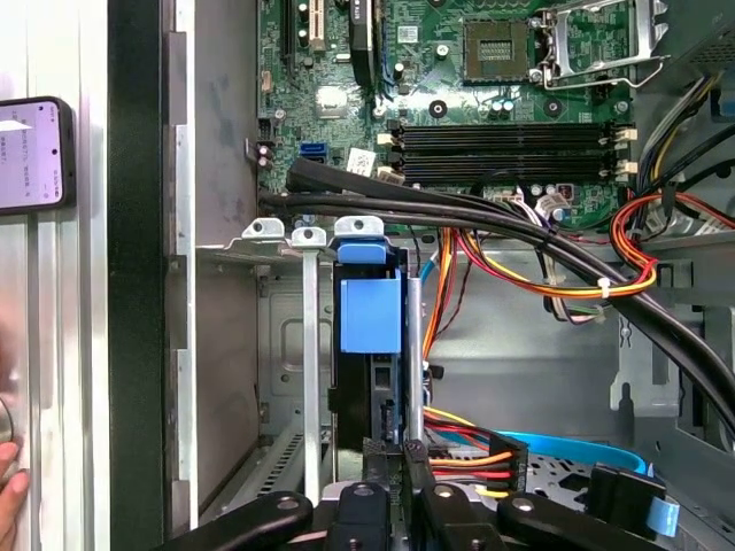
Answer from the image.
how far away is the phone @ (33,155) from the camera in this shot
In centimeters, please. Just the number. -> 31.6
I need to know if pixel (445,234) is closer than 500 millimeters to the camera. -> Yes.
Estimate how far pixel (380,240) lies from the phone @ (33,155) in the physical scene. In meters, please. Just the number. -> 0.294
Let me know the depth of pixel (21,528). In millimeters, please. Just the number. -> 329
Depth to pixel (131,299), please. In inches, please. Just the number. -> 5.8
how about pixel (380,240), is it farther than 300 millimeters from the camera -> No.
